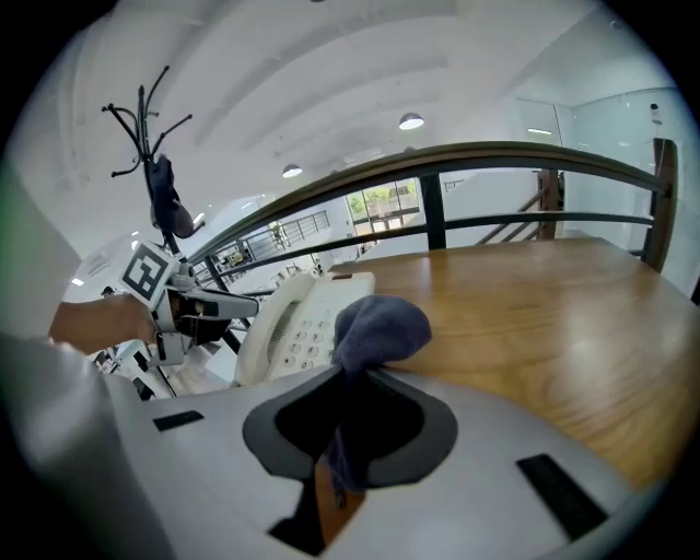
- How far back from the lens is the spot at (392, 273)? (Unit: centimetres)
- approx. 39.8 centimetres
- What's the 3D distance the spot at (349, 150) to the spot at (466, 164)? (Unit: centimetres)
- approx. 669.4 centimetres
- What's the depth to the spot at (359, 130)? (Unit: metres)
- approx. 4.370 metres
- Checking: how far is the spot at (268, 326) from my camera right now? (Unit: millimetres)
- approx. 200 millimetres
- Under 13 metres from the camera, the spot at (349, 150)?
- yes
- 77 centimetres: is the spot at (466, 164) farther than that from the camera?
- no
